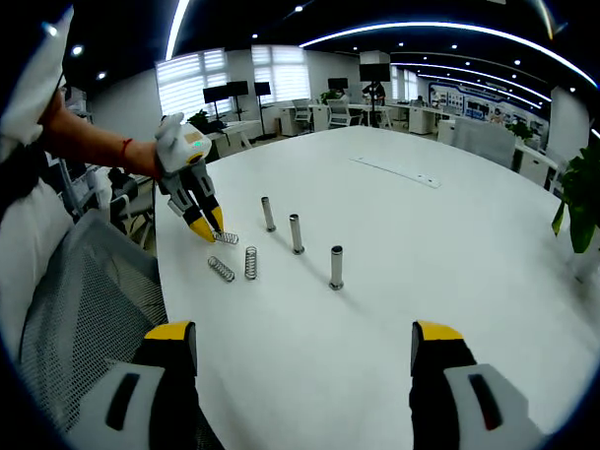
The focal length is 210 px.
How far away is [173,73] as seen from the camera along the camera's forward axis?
2900mm

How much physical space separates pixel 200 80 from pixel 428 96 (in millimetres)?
7407

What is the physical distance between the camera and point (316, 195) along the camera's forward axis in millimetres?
440

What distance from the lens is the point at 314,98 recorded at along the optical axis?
5.032 m

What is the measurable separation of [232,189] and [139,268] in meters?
0.316

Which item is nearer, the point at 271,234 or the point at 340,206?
the point at 271,234

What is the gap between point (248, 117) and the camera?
14.348 ft

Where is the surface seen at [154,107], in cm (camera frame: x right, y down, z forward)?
(-304.6, -244.8, 300.8)

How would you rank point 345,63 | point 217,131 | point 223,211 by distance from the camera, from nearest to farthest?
point 223,211, point 217,131, point 345,63

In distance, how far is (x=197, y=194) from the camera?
31.8 centimetres

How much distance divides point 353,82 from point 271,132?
3.348 m

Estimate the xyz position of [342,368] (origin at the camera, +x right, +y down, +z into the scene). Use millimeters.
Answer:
(39, 134, 157)

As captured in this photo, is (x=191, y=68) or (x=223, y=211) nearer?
(x=223, y=211)

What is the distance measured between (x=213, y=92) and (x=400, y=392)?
15.681ft

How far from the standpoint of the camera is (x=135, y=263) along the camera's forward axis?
0.272 meters

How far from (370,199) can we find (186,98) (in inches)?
186.75

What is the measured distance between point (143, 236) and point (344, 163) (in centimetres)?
203.4

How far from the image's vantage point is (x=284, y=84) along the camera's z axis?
443.9 centimetres

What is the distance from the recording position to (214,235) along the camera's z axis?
13.19 inches

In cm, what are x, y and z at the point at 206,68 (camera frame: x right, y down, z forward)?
(-208.2, -345.9, 326.1)

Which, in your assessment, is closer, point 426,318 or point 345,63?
point 426,318

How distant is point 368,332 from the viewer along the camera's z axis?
0.185 meters

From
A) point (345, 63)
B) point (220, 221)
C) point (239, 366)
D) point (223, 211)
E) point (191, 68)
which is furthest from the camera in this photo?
point (345, 63)
